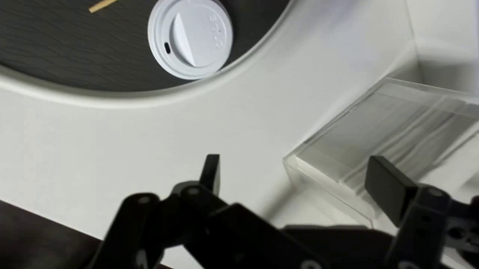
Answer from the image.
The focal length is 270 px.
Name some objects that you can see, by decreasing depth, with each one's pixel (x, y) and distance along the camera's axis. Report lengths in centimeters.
white plastic cup lid: [190, 39], 28.6 cm
round black tray: [60, 42], 23.8 cm

